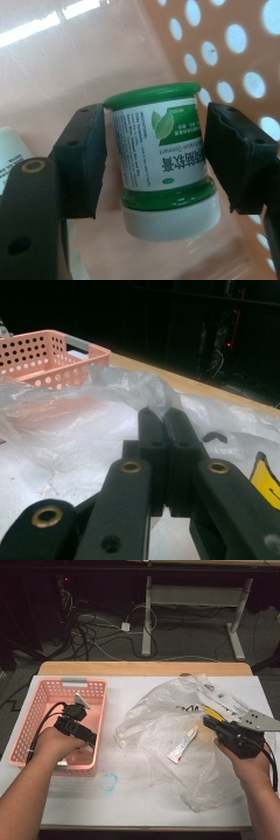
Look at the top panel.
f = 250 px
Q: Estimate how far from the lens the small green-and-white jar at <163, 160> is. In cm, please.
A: 8.7 cm
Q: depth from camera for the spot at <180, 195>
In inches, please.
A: 3.5 in
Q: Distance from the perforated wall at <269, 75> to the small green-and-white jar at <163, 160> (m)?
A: 0.041 m
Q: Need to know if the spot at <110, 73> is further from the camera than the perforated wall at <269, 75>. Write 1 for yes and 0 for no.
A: 1
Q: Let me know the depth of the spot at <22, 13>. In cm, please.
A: 11.0 cm
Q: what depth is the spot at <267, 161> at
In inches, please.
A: 2.6 in
